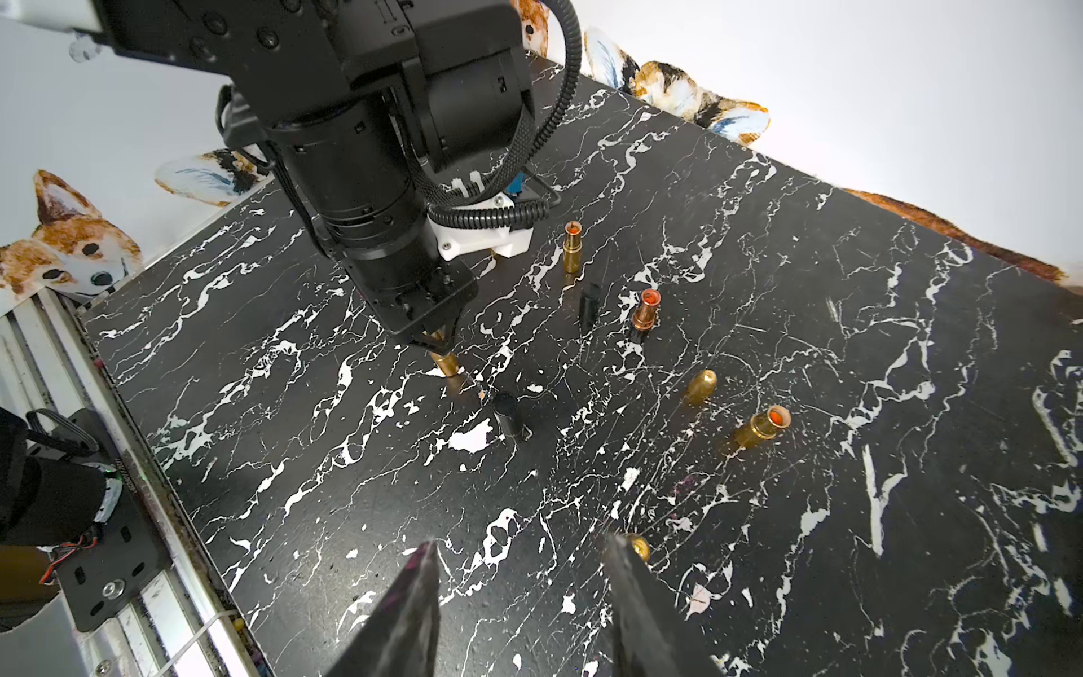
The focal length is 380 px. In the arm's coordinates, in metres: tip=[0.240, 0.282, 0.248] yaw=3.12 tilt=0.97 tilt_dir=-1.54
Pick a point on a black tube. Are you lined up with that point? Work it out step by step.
Black tube: at (508, 413)
Where the gripper would land, going straight down: (550, 564)
Gap right in the image ≈ -0.029 m
Gap up in the image ≈ 0.095 m
Image right, in the arm's axes = (cos(yaw), sin(yaw)) = (cos(3.12), sin(3.12)) = (-1.000, 0.022)
Image up, in the arm's axes = (-sin(yaw), cos(yaw)) = (-0.022, -1.000)
Move = gap right × image right + gap up × image up = -0.029 × (-1.000, 0.022) + 0.095 × (-0.022, -1.000) = (0.027, -0.096) m
Goal = tip + move = (0.240, 0.282) + (0.027, -0.096) = (0.267, 0.186) m
Length of the move = √(0.027² + (-0.096)²) = 0.100 m
Lined up (within 0.02 m)? 0.100 ≥ 0.02, so no
